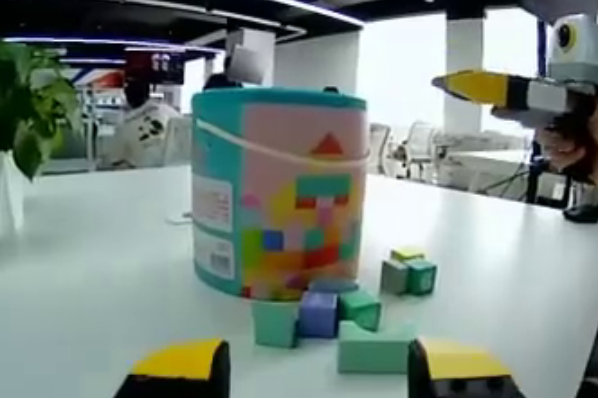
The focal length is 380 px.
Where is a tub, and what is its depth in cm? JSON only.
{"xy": [276, 191], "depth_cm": 34.1}
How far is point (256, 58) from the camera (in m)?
3.741
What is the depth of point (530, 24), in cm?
411.2
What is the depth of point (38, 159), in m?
0.416
